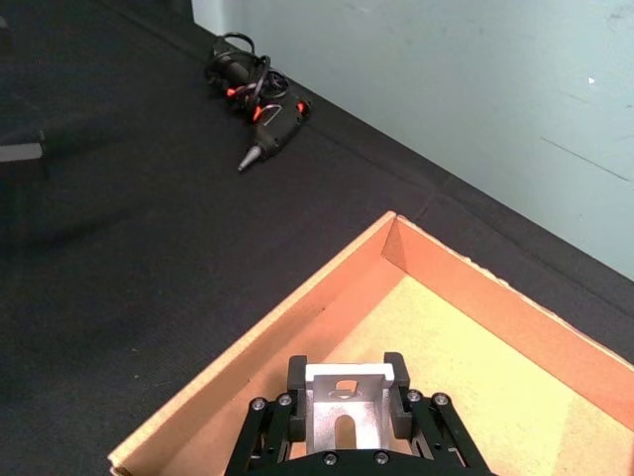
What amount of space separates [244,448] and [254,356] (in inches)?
3.06

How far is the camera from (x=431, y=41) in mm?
587

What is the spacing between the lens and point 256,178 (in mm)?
320

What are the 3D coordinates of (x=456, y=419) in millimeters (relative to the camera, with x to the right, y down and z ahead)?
(46, 60, 128)

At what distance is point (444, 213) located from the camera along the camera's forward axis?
0.325m

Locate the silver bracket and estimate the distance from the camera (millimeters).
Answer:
(346, 407), 154 millimeters

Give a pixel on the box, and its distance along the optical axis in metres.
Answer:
[278, 342], 0.213 metres

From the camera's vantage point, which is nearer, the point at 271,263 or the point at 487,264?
the point at 271,263

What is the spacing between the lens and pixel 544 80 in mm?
512

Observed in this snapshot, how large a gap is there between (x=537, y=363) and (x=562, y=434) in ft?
0.134

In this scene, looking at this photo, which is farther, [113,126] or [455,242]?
[113,126]

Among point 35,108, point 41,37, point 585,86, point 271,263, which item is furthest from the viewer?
point 585,86

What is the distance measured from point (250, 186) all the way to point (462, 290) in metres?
0.176

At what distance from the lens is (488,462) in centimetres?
19.9

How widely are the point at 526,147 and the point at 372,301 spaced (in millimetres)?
451

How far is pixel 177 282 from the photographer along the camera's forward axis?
0.243 m

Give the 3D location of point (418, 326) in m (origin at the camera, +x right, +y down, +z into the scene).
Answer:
(0.065, 0.056, 0.247)

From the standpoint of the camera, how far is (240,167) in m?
0.312

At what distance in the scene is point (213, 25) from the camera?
856 millimetres
